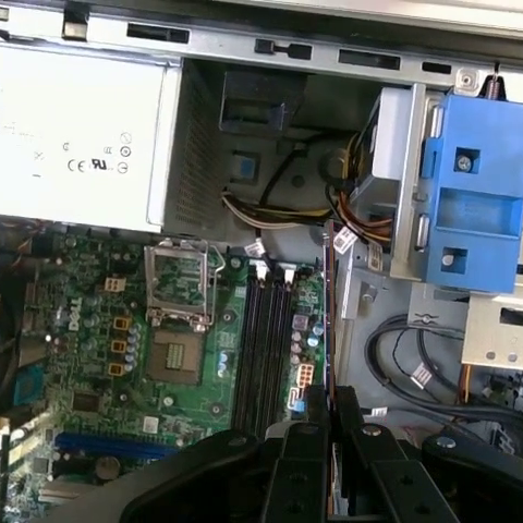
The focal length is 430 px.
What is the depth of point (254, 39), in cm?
18.5
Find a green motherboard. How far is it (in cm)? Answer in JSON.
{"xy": [83, 361], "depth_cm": 34.3}
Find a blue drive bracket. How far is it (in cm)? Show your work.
Position in the image: (475, 197)
Endpoints: (460, 288), (484, 98)
Size in pixels = sqrt((484 - 460)**2 + (288 - 98)**2) = 192 px
Physical size ~ 8.2 cm
Depth = focal length * physical size / size in pixels = 430 * 8.2 / 192 = 18.4 cm
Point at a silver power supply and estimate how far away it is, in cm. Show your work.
Position in the image: (59, 136)
Endpoints: (78, 222), (91, 50)
Size in pixels = sqrt((91 - 78)**2 + (222 - 50)**2) = 172 px
Physical size ~ 7.9 cm
Depth = focal length * physical size / size in pixels = 430 * 7.9 / 172 = 19.8 cm
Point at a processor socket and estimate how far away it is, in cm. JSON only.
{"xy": [179, 355], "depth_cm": 34.1}
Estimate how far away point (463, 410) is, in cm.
31.8
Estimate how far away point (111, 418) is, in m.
0.345
